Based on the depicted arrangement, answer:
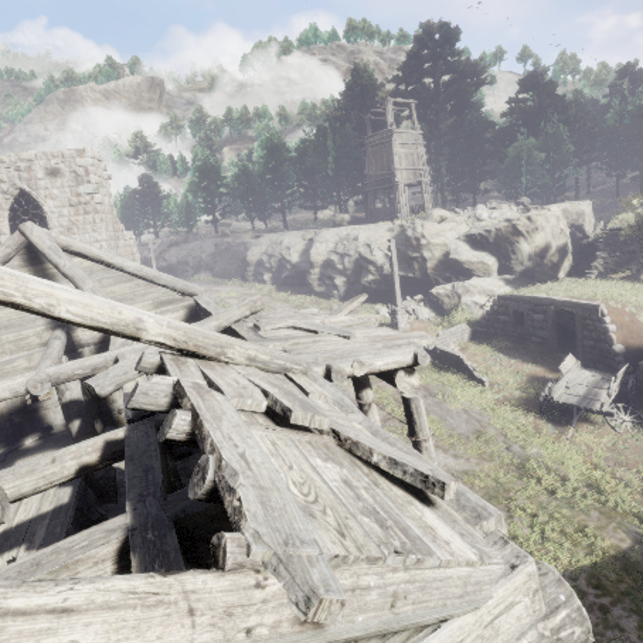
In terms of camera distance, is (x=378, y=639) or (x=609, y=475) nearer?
(x=378, y=639)

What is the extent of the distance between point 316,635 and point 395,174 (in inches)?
1283

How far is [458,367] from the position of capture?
60.5ft

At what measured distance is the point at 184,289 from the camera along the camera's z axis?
1540 cm

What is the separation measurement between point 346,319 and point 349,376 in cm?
299

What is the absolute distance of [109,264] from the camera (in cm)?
1435

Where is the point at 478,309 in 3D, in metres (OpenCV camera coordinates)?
(8.51, -0.74, 24.05)

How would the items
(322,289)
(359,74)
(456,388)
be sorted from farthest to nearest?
1. (359,74)
2. (322,289)
3. (456,388)

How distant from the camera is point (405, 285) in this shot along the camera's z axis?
27.9 m

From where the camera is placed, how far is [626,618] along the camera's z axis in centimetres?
860

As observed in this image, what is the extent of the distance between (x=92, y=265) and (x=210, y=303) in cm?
373

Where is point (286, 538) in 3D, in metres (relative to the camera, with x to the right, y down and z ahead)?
(-0.19, 1.22, 2.77)

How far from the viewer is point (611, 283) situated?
62.6 ft

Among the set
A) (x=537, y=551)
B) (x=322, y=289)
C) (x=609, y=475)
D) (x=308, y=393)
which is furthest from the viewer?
(x=322, y=289)

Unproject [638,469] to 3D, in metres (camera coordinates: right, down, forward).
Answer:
(8.58, 3.94, 12.22)

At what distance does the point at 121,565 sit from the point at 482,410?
1320 cm

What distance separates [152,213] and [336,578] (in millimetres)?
73109

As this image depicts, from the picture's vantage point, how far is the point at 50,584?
212 cm

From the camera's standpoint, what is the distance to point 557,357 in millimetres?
18670

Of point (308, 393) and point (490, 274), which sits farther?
point (490, 274)

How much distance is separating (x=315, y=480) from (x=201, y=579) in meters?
1.42

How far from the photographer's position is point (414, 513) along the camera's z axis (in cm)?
374

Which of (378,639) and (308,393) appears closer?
(378,639)
